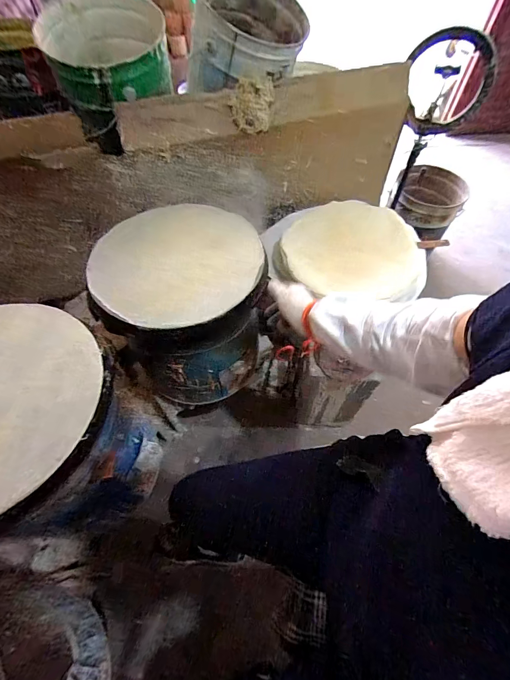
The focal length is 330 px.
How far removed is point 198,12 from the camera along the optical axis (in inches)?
31.01

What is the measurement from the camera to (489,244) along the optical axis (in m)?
1.75

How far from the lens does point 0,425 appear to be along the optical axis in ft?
1.66

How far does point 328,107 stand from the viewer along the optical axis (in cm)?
89.2

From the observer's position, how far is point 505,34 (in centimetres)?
181.4

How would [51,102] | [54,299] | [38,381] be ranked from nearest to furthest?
[38,381]
[51,102]
[54,299]

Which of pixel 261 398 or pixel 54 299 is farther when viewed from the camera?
pixel 54 299

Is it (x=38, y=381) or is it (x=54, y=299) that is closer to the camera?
(x=38, y=381)

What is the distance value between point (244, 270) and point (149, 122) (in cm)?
48.0

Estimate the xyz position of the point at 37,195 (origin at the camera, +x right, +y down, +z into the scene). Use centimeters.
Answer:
(-61.3, -40.7, 92.7)

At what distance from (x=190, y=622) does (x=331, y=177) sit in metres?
1.40

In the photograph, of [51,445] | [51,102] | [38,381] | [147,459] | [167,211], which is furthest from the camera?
[51,102]

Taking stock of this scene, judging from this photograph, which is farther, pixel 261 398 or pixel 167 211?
pixel 261 398

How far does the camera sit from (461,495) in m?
0.20

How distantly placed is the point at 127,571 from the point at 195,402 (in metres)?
0.54

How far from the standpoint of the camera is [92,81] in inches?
30.02

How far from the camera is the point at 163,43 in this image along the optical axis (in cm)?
80.8

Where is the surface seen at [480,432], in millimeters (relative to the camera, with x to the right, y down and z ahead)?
(136, 56, 199)

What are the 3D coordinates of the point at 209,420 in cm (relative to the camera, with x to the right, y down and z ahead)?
(-16.5, 28.8, 118.3)

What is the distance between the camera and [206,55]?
32.07 inches

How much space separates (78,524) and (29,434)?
12.87 inches

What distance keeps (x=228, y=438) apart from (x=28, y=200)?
0.97 m

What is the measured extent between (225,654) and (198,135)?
135.3 centimetres
